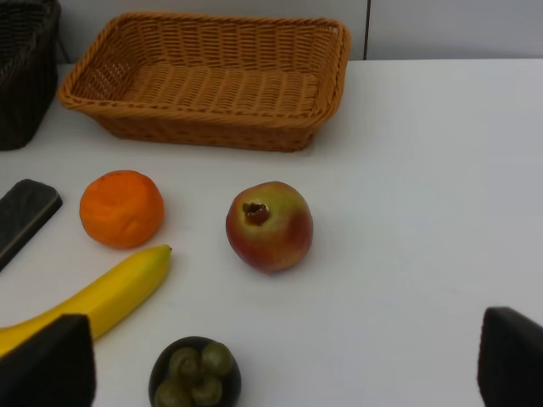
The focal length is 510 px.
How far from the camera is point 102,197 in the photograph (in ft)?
1.50

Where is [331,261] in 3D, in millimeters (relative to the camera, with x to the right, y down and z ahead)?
(55, 49, 457)

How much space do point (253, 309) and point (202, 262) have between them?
7.0cm

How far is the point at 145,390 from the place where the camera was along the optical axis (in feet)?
1.28

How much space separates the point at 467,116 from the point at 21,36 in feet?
1.90

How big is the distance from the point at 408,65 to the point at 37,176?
1.505 ft

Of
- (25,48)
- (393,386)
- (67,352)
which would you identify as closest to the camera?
(67,352)

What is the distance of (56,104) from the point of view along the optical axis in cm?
64.9

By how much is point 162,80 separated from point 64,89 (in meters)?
0.14

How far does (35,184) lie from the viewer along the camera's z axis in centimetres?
53.0

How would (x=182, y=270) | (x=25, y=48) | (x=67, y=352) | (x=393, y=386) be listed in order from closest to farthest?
(x=67, y=352) → (x=393, y=386) → (x=182, y=270) → (x=25, y=48)

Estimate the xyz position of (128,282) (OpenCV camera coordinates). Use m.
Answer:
(-0.116, 0.062, 0.421)

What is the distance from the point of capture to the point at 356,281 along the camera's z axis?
1.448 ft

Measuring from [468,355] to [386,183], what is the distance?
0.614 ft

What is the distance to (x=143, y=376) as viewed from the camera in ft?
1.31

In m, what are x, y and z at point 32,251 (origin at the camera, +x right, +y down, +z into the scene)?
(-0.226, 0.042, 0.492)

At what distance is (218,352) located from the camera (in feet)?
1.12

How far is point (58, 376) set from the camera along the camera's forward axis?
0.318 ft

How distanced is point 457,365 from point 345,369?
8.3 cm

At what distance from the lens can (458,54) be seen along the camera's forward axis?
66.8 cm

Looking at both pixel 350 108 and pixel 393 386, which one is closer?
pixel 393 386

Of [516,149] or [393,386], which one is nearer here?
[393,386]

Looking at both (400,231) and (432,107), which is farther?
(432,107)
